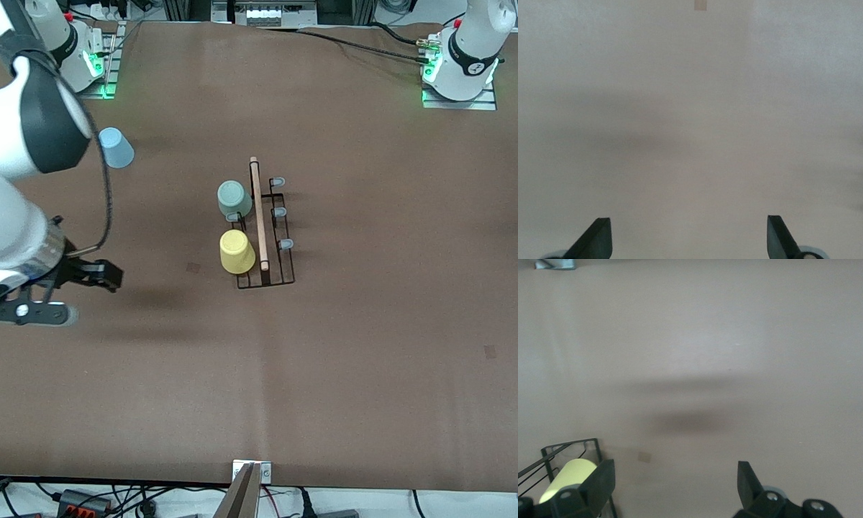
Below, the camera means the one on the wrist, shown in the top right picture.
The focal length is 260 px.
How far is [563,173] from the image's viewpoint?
24.02 inches

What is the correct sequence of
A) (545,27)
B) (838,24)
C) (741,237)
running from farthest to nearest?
(741,237)
(545,27)
(838,24)

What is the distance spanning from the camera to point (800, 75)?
509mm

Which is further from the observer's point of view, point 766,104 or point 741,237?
point 741,237

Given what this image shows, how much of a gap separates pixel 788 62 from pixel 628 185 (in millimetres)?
432

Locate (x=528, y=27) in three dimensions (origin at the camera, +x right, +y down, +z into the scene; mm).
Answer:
(-323, -204, 538)

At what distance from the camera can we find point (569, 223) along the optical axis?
25.23 inches

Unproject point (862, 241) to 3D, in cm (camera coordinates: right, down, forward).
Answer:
(39.5, 25.7, 58.3)

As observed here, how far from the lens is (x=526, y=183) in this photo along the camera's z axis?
0.625 metres

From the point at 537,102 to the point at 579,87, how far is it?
3.96 inches

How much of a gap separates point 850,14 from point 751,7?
0.189m

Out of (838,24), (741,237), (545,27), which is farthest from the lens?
(741,237)

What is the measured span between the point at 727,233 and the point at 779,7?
1.620 ft

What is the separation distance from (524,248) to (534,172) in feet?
0.671

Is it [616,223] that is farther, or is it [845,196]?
[616,223]

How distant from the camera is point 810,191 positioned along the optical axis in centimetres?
56.6

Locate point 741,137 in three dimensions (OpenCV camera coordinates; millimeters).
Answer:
(107, 18, 551)

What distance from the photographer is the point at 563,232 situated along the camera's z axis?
2.127 ft

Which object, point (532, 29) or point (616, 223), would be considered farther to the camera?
point (616, 223)

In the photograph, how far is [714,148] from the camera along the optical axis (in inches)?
22.15

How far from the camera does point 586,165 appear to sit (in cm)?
60.0

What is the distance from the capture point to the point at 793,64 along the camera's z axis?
50.5 cm

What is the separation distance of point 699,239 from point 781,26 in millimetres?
495
